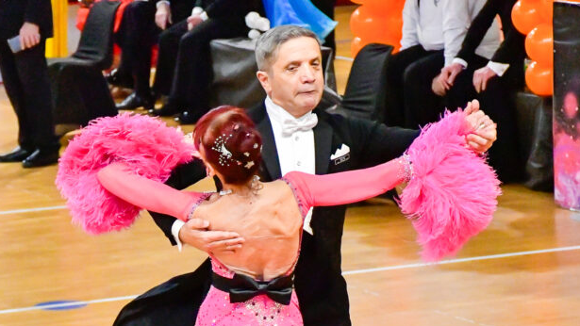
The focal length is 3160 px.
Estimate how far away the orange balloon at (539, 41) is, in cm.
1918.3
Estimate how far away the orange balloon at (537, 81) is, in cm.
1941.7
